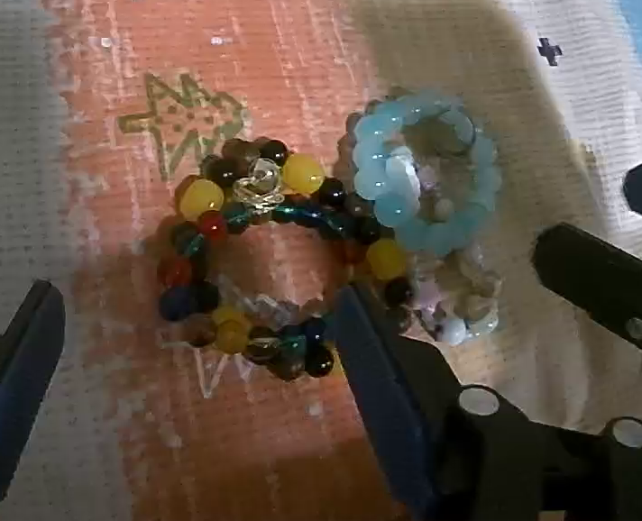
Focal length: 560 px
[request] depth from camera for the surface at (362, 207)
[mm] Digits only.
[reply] 189
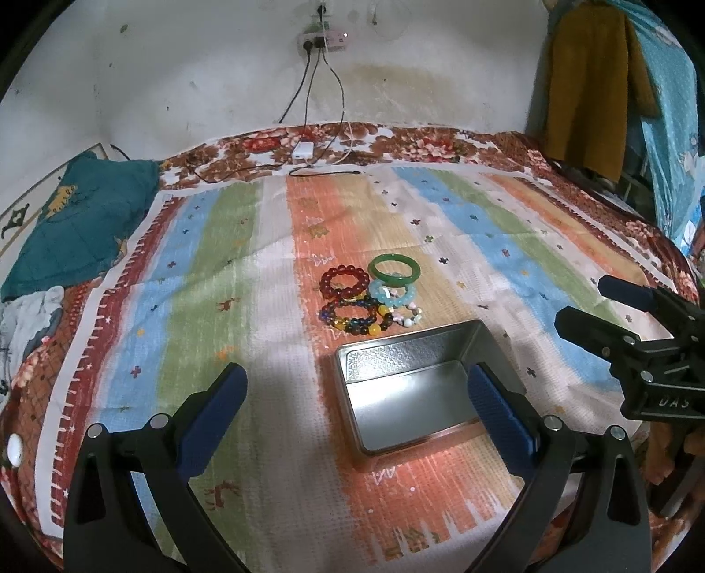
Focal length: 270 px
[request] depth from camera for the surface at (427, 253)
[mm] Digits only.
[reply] 435
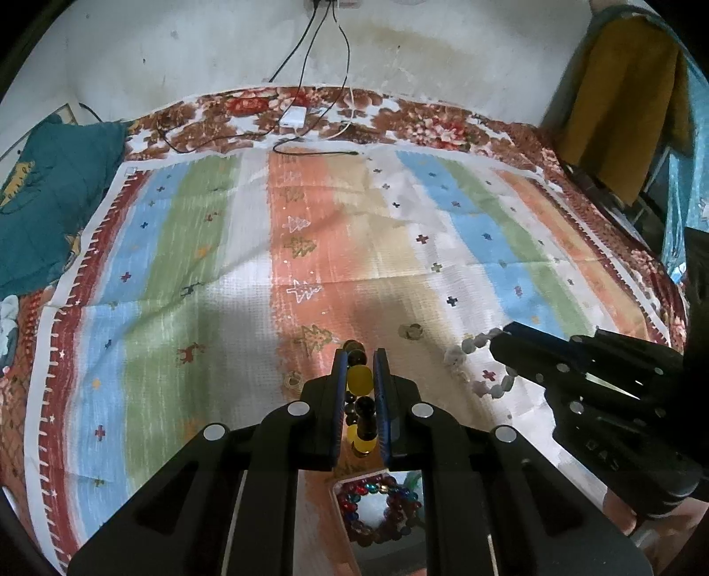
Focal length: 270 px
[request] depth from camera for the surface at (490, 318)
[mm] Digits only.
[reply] 342
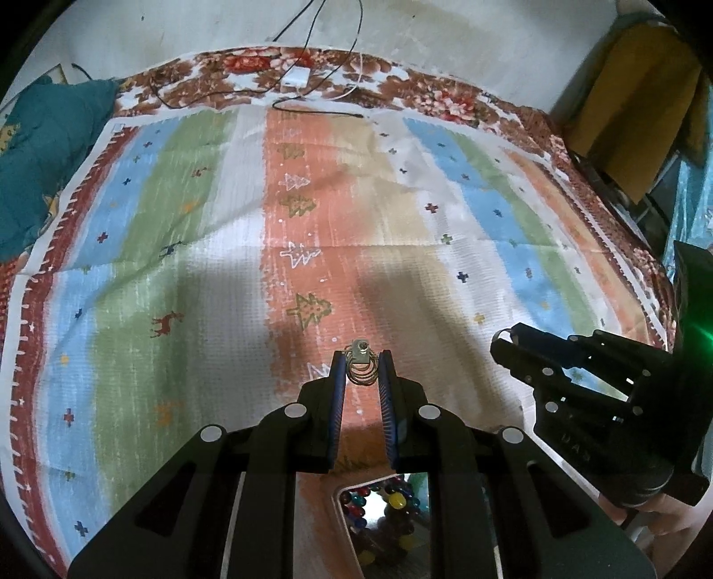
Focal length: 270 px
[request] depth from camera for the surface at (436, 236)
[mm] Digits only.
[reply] 347
